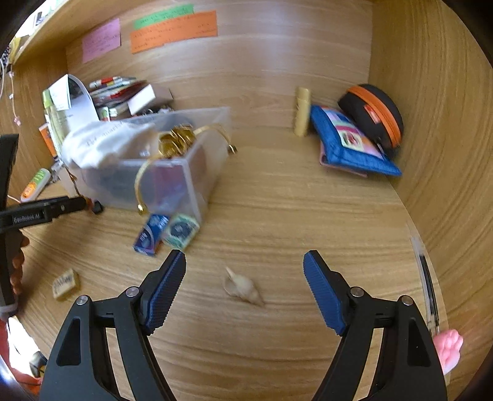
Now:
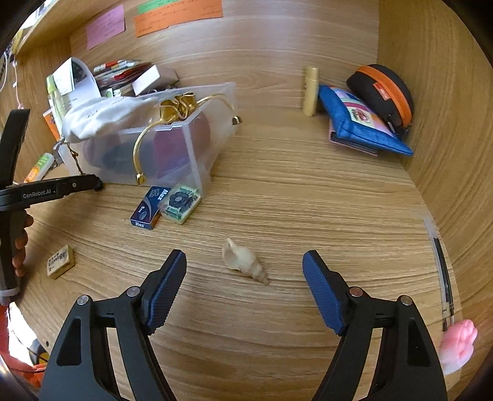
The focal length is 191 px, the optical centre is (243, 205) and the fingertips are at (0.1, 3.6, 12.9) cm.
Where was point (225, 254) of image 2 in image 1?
[225, 281]
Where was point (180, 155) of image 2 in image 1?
[179, 188]
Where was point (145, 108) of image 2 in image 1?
[143, 135]
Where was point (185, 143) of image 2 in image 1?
[184, 178]
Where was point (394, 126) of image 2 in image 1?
[383, 148]
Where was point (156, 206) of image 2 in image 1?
[158, 235]
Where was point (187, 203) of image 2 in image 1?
[187, 232]
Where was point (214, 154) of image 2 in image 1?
[210, 182]
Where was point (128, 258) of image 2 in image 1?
[134, 284]
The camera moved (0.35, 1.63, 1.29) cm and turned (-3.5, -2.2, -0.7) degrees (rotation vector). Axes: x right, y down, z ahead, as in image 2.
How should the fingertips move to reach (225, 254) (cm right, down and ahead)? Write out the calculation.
In image 1: (225, 281)
Lens distortion: too large to triangulate
Depth ≈ 13.4 cm
Right of the camera = (x - centre x) × depth / focal length = (225 - 243) × 13.4 / 191 = -1.3 cm
Down from the camera = (y - centre y) × depth / focal length = (254 - 205) × 13.4 / 191 = 3.4 cm
From the fingertips = (right, down, depth) - fingertips = (-1.3, 3.4, 13.4) - (0.1, 3.6, 12.9) = (-1.4, -0.2, 0.5) cm
Between the fingers? yes
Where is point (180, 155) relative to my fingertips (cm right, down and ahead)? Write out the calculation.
In image 1: (179, 188)
Lens distortion: too large to triangulate
Depth ≈ 15.2 cm
Right of the camera ≈ -5.3 cm
Down from the camera ≈ -4.2 cm
From the fingertips = (right, down, depth) - fingertips = (-5.3, -4.2, 15.2) - (0.1, 3.6, 12.9) = (-5.4, -7.8, 2.3) cm
Between the fingers? no
